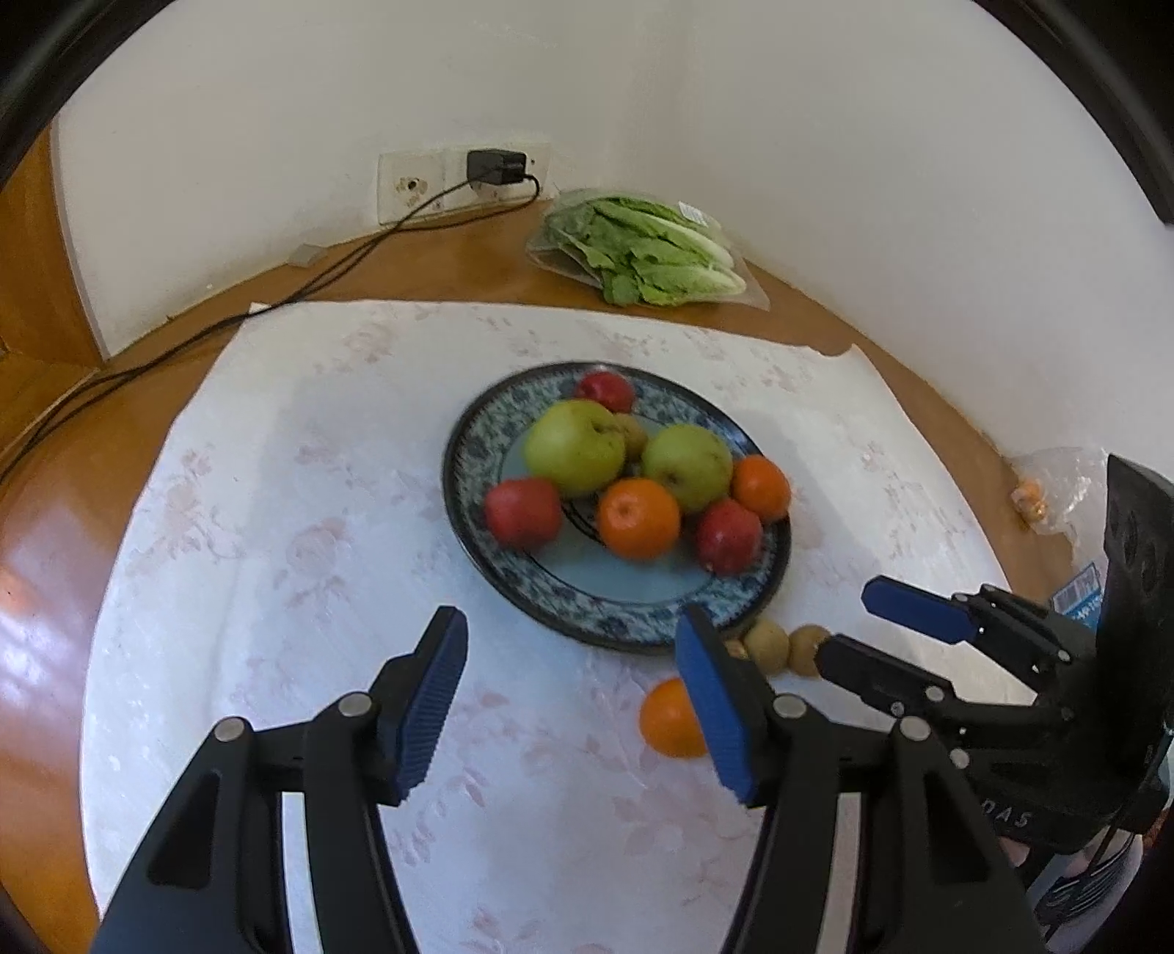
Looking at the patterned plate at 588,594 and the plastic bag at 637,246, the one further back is the plastic bag.
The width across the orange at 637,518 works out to 1.4 in.
